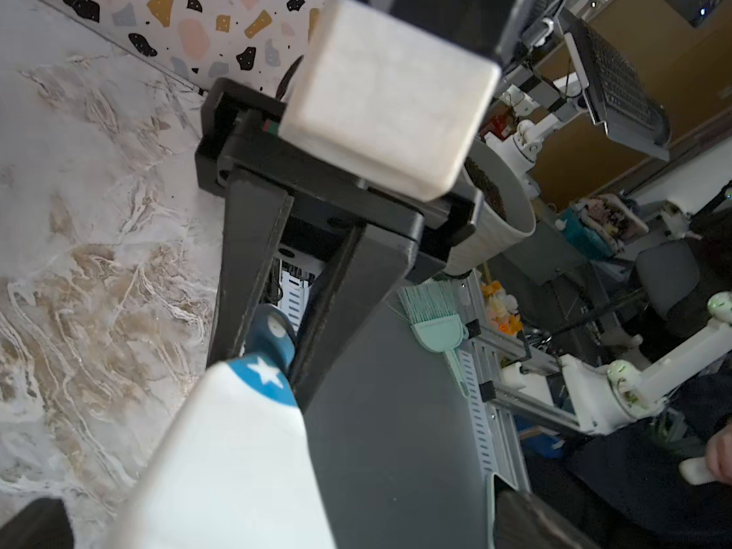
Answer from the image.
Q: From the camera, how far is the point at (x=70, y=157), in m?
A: It's roughly 0.462 m from the lens.
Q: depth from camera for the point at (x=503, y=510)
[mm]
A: It's 100 mm away.
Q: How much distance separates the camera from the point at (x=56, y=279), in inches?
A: Looks like 15.6 in.
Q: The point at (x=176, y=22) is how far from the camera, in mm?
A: I'd say 651 mm.
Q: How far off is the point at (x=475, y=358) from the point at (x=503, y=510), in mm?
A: That's roughly 790 mm.
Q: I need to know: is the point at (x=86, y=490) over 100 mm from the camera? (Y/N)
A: Y
